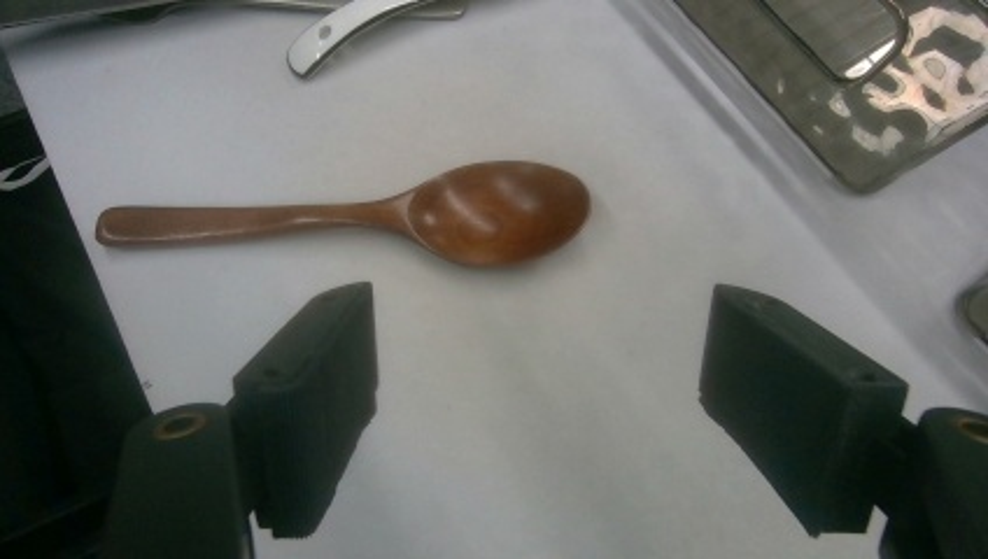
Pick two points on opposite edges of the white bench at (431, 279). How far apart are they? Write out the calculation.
Physical size ≈ 33.1 cm
Opposite edges: (101, 279), (972, 279)
Apparent size = 972 - 101 = 871 px
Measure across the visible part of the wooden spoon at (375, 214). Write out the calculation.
Physical size ≈ 18.1 cm
Opposite edges: (101, 214), (588, 214)
Apparent size = 588 - 101 = 487 px
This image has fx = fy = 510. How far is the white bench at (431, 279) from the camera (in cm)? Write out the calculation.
Depth = focal length · physical size / apparent size = 510 · 33.1 / 871 = 19.4 cm
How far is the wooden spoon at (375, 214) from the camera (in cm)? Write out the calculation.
Depth = focal length · physical size / apparent size = 510 · 18.1 / 487 = 19.0 cm
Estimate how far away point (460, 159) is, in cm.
20.5
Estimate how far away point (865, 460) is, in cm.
6.7
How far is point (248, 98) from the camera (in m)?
0.21
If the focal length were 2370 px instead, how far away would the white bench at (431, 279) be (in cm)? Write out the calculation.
Depth = focal length · physical size / apparent size = 2370 · 33.1 / 871 = 90.1 cm
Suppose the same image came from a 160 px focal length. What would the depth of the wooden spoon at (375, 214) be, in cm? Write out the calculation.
Depth = focal length · physical size / apparent size = 160 · 18.1 / 487 = 5.9 cm
